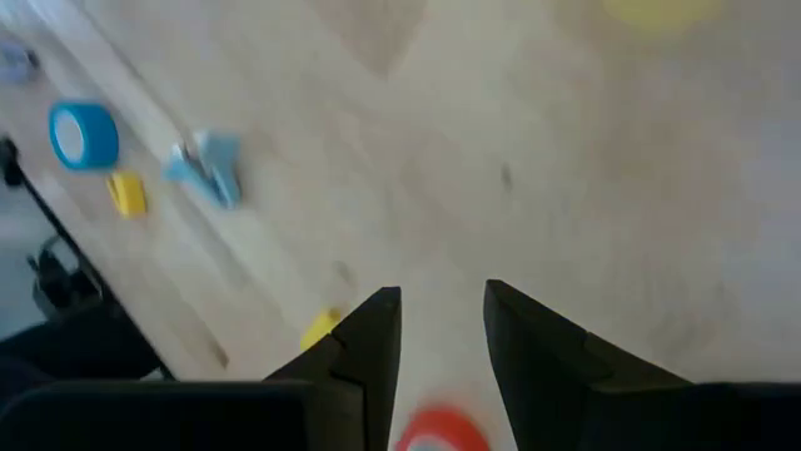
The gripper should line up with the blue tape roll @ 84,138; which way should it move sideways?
left
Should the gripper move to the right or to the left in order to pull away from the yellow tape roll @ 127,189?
right
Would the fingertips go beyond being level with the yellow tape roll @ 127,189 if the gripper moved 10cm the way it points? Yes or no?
No
